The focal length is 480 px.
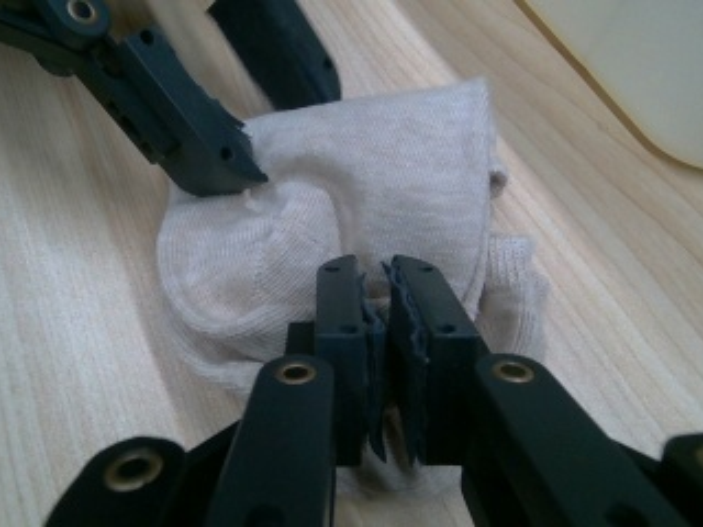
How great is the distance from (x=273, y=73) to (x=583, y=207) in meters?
0.097

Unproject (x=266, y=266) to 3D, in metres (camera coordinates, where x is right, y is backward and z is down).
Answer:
(-0.016, -0.092, 0.001)

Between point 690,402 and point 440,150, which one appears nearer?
point 440,150

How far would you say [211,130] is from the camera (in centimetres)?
10.5

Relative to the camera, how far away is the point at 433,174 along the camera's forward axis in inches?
3.65

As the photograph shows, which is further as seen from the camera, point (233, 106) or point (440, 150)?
point (233, 106)

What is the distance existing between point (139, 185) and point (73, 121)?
31 mm

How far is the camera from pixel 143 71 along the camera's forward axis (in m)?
0.094

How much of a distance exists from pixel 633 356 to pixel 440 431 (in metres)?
0.082

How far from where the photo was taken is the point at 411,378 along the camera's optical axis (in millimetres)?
74

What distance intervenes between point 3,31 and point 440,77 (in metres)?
0.121

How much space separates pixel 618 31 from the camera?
0.145 m

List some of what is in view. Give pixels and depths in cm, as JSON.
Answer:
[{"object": "sock", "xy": [363, 187], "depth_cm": 9.3}]

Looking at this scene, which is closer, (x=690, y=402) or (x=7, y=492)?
(x=7, y=492)

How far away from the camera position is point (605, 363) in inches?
4.89

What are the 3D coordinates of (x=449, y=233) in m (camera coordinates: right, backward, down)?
(0.019, -0.092, -0.006)

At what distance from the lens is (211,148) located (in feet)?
0.345

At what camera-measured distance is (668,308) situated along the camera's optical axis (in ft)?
0.436
